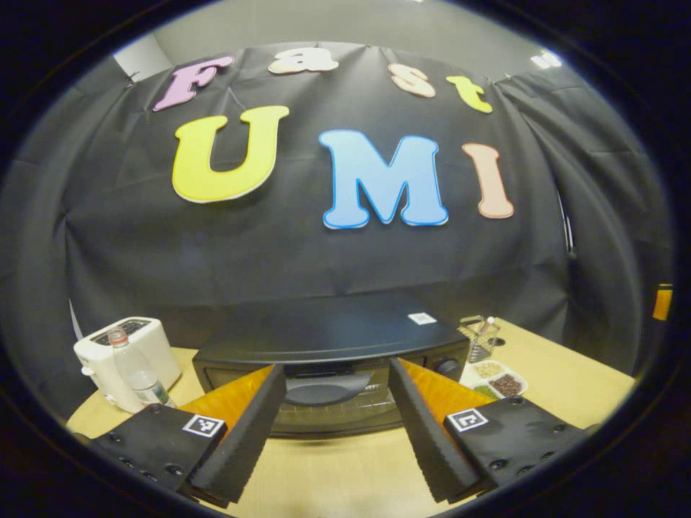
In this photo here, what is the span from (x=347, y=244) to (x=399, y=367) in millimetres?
459

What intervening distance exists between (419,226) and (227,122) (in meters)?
0.667

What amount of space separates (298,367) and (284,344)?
0.051 meters

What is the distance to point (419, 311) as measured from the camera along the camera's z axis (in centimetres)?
34.6

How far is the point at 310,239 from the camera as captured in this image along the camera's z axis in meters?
0.558

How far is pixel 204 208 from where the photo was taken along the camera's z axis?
19.59 inches

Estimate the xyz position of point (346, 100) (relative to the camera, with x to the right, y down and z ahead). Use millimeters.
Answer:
(15, -571, 566)

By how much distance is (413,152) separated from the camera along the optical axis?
23.31 inches

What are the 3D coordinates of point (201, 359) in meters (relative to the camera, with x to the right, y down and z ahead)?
(-0.162, 0.131, 0.202)

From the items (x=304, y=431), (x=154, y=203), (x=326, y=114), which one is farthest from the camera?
(x=326, y=114)

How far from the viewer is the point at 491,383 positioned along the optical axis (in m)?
0.311

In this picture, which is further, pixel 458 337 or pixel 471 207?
pixel 471 207

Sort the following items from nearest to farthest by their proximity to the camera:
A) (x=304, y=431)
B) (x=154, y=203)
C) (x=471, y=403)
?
(x=471, y=403) < (x=304, y=431) < (x=154, y=203)

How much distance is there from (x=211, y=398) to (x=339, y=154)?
0.630 metres

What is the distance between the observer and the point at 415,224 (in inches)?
23.39

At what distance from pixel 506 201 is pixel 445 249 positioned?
1.130ft

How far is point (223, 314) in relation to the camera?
52.9 centimetres

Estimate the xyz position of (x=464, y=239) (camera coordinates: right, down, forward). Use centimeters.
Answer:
(35.4, -6.7, 61.7)

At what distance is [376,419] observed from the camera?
242 millimetres

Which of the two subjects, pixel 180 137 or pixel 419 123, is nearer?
pixel 180 137

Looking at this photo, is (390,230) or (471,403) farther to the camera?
(390,230)

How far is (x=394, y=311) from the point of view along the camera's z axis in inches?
13.90

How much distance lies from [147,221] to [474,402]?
29.71 inches
